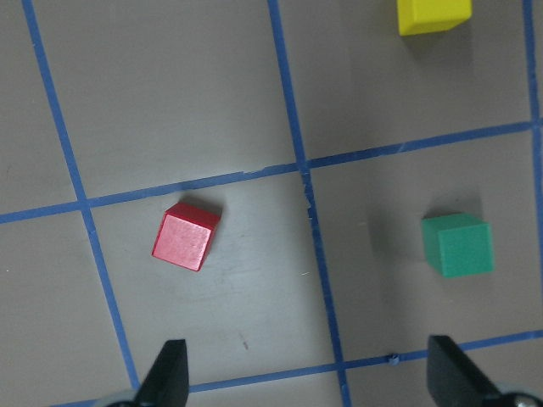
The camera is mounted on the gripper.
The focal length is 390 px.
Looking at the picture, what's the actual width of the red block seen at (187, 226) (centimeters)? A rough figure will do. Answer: 5 cm
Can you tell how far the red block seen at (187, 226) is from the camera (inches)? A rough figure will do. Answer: 15 in
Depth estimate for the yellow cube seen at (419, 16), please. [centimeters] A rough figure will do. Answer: 34 cm
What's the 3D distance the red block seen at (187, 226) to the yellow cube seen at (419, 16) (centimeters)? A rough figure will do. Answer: 28 cm
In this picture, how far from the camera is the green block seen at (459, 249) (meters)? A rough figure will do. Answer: 0.37 m
